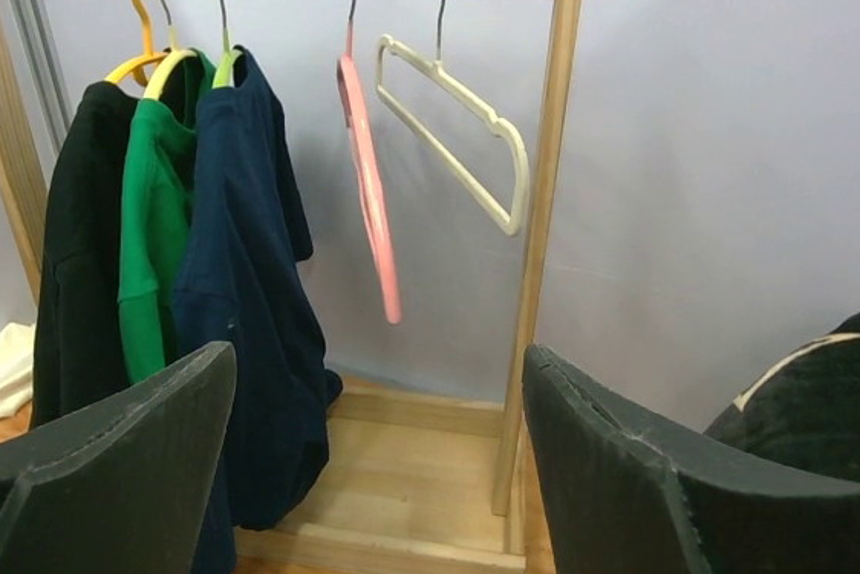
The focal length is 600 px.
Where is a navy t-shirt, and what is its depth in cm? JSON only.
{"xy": [239, 293], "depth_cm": 40.8}
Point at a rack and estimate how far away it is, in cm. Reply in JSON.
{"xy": [415, 499], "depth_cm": 70.3}
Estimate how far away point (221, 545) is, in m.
0.404
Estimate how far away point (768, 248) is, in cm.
61.7
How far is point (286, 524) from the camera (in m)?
0.630
